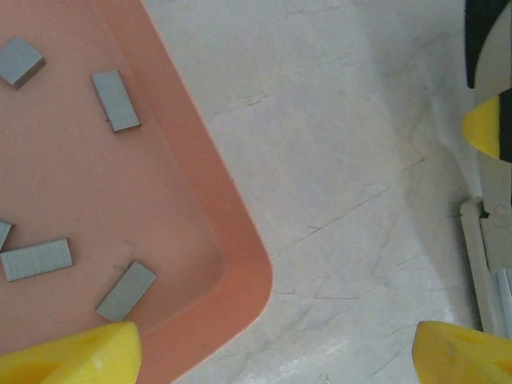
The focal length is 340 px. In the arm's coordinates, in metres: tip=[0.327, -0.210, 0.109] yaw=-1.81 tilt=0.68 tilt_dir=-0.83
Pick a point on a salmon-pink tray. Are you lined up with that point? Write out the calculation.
Salmon-pink tray: pixel (236, 289)
Where the gripper would land if lowered vertically: (207, 298)
Gap right in the picture ~ 0.012 m
Gap up in the picture ~ 0.004 m
Picture right, in the arm's axes = (cos(yaw), sin(yaw)) = (cos(-1.81), sin(-1.81)) = (-0.237, -0.972)
Picture up, in the arm's axes = (-sin(yaw), cos(yaw)) = (0.972, -0.237)
Move = gap right * picture right + gap up * picture up = 0.012 * (-0.237, -0.972) + 0.004 * (0.972, -0.237) = (0.001, -0.013) m
New position = tip + move = (0.327, -0.210) + (0.001, -0.013) = (0.328, -0.223) m
Distance to move = sqrt(0.001**2 + (-0.013)**2) = 0.013 m
Lined up (within 0.02 m)? 0.013 < 0.02, so yes
